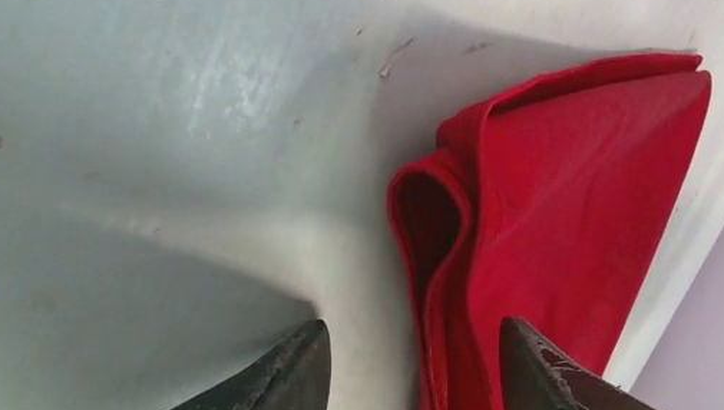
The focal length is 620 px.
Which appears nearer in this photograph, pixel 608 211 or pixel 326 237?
pixel 326 237

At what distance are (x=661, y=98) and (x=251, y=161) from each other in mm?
186

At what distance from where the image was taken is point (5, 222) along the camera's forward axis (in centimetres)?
8.4

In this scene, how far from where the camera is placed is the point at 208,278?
0.116m

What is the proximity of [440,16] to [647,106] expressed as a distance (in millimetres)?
126

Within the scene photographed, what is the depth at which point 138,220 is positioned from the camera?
99 mm

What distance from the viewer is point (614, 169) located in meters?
0.227

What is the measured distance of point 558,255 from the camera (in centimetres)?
21.8

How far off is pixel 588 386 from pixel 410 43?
76 millimetres

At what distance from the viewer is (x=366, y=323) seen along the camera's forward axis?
0.167m

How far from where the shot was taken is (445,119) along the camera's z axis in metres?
0.152

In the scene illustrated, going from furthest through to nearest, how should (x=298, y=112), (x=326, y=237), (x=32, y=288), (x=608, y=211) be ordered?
(x=608, y=211) → (x=326, y=237) → (x=298, y=112) → (x=32, y=288)

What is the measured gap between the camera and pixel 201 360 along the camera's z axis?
12.4 centimetres

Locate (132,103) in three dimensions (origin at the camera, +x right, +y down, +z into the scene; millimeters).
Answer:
(-32, -14, 90)

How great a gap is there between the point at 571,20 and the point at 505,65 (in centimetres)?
3.3

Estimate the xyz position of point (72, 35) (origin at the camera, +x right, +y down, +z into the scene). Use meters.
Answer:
(-0.035, -0.021, 0.081)

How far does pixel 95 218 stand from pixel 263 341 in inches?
2.12

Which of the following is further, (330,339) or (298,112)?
(330,339)

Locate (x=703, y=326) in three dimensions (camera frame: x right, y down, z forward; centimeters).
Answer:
(45.4, 16.0, 77.2)

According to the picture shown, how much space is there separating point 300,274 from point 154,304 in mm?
35

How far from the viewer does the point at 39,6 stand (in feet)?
0.251

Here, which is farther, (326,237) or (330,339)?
(330,339)

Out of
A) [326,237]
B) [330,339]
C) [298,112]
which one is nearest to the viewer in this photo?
[298,112]
